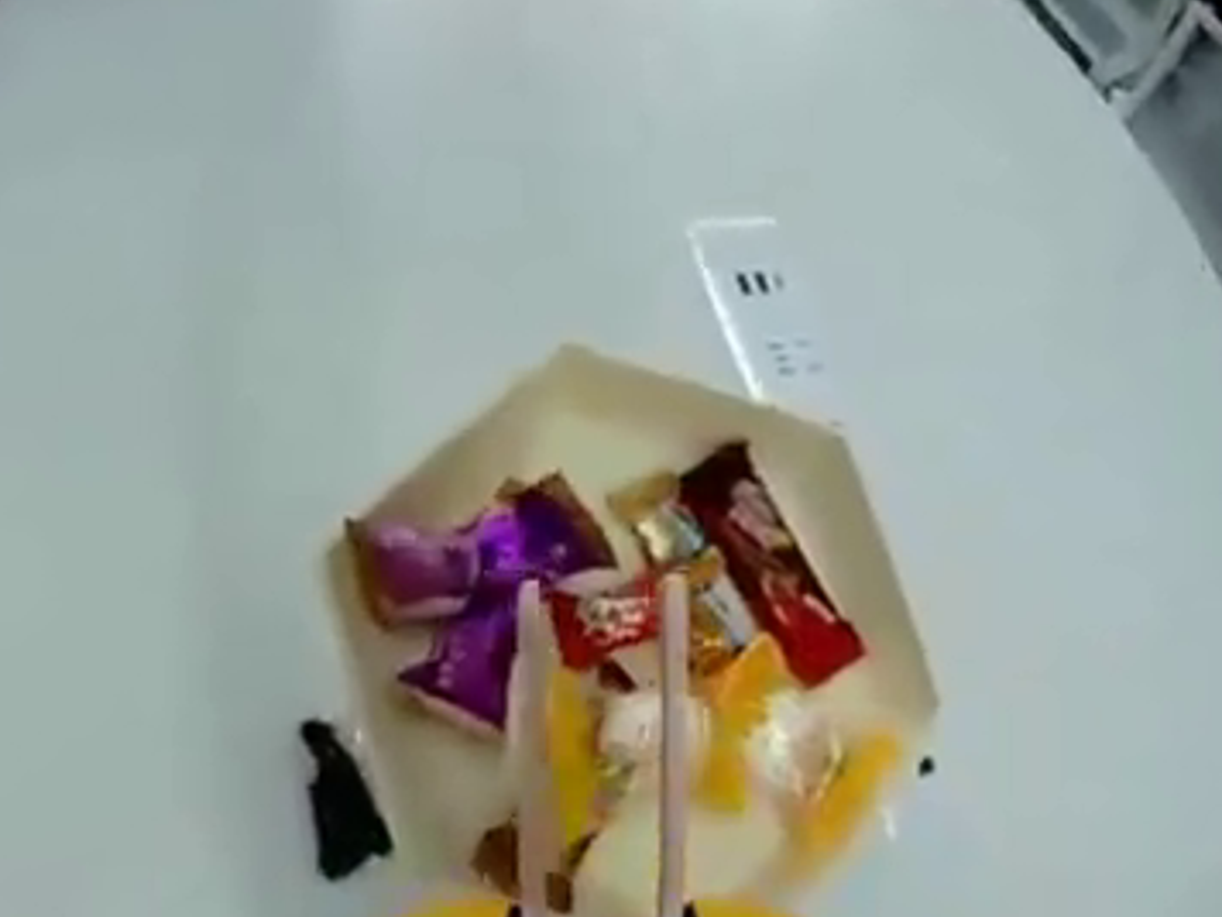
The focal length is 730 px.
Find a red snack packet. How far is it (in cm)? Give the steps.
Pixel: (719, 489)
Edge pixels: (703, 457), (833, 671)
Size in pixels = √((833 − 703)² + (671 − 457)²) = 250 px
True size ≈ 9.4 cm
Depth = focal length × true size ÷ size in pixels = 730 × 9.4 ÷ 250 = 27.4 cm
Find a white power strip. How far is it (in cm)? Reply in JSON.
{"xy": [756, 286], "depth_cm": 32.0}
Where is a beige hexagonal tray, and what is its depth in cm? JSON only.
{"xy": [588, 420], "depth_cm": 26.6}
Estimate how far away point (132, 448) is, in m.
0.235
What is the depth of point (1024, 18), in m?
0.557
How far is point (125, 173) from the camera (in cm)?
26.3
